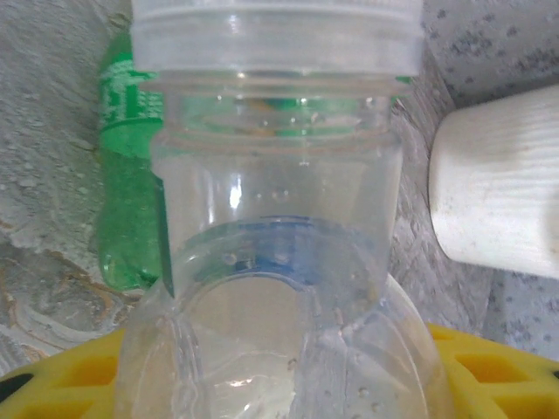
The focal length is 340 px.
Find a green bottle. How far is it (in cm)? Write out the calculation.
Position in the image: (131, 111)
Edge pixels: (128, 288), (131, 58)
Size in the image = sqrt((131 - 128)^2 + (288 - 58)^2) = 230 px
Real size: about 9.4 cm
Depth = focal length * real size / size in the image = 340 * 9.4 / 230 = 13.9 cm
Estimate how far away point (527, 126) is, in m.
0.363
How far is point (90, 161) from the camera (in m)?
0.170
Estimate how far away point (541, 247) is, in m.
0.359
